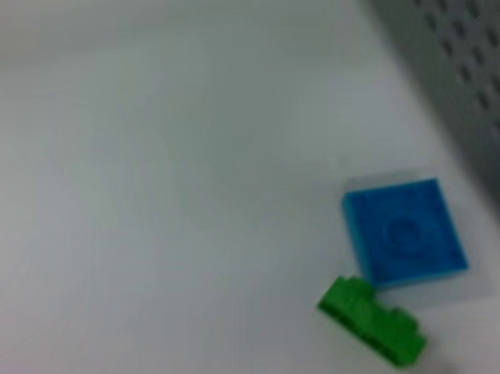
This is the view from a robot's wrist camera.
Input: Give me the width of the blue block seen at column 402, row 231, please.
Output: 1.3 inches.
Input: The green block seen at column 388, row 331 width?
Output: 0.5 inches.
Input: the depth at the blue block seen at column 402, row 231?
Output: 8.5 inches.
